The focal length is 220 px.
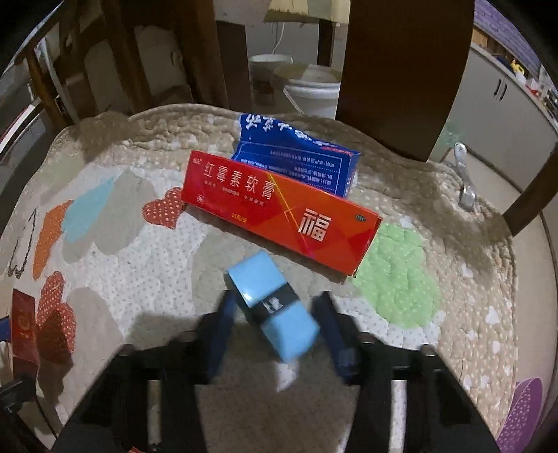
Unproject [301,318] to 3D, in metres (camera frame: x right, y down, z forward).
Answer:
(0.013, 0.039, 0.103)

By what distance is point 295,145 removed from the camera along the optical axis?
0.14 m

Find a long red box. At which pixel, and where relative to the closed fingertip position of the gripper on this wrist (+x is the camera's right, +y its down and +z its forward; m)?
(279, 209), offset (0.001, -0.055, -0.004)

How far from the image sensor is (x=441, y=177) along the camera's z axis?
6.36 inches

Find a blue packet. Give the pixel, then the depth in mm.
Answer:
(296, 153), 140 mm

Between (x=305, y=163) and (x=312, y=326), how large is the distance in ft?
0.33

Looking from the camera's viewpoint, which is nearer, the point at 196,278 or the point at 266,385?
the point at 266,385

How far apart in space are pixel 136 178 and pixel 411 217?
0.899 ft

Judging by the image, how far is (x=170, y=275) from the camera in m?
0.13

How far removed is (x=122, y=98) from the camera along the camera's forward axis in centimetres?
17.6

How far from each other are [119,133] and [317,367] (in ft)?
1.17

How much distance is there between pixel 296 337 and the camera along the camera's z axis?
98 mm

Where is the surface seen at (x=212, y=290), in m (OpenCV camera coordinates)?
(-0.039, 0.031, 0.129)

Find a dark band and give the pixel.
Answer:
(274, 303)

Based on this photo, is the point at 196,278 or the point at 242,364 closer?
the point at 242,364

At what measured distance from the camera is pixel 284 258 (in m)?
0.14

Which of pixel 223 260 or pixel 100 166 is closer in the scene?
pixel 223 260

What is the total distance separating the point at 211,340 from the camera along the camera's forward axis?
76 millimetres

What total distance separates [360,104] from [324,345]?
181 mm

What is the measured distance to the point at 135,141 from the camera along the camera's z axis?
0.22 metres

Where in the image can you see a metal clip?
(464, 178)
